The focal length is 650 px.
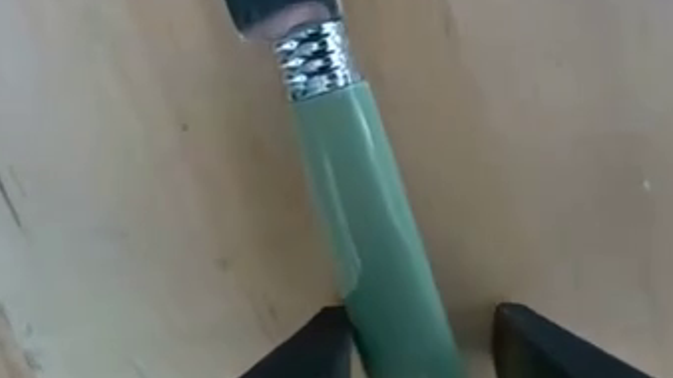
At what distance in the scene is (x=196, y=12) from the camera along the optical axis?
0.316ft

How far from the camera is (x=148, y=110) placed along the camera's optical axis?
0.329 feet

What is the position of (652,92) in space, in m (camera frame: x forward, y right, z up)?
(0.091, 0.045, 0.014)

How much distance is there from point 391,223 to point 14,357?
0.233ft

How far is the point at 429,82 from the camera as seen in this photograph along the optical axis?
0.311 ft

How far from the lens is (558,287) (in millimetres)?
99

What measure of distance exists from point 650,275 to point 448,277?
31mm

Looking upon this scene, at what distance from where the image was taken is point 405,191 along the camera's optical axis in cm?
9.8

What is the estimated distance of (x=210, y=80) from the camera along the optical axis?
0.098 m

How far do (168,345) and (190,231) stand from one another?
21 millimetres

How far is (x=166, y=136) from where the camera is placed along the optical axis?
0.331 ft

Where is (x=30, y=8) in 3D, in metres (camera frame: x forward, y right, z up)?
(0.099, -0.044, 0.026)

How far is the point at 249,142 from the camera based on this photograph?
0.100 m

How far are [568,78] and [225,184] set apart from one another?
0.053m

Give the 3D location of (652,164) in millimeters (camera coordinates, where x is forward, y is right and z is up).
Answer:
(94, 47, 4)

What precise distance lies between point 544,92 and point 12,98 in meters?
0.080

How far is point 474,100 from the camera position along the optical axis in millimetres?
95

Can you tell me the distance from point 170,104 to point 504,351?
0.063 meters
